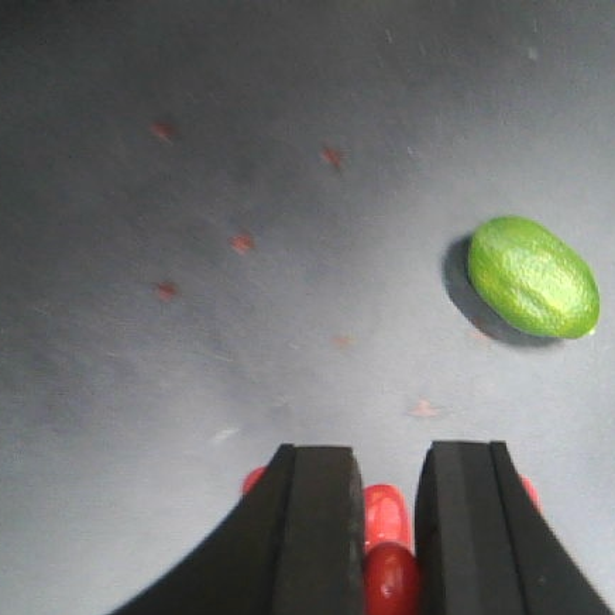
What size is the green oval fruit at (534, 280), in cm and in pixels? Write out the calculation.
Physical span ≈ 8.2 cm
Edges: (474, 232), (593, 328)
Span in pixels = √((593 - 474)² + (328 - 232)²) = 153 px
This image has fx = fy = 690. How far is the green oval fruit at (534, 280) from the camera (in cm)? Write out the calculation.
Distance from the camera = focal length · physical span / span in pixels = 690 · 8.2 / 153 = 37.0 cm
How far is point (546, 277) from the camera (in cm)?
36.5
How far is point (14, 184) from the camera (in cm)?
37.6
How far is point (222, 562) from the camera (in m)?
0.08
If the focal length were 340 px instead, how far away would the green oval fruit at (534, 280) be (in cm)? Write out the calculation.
Distance from the camera = focal length · physical span / span in pixels = 340 · 8.2 / 153 = 18.2 cm
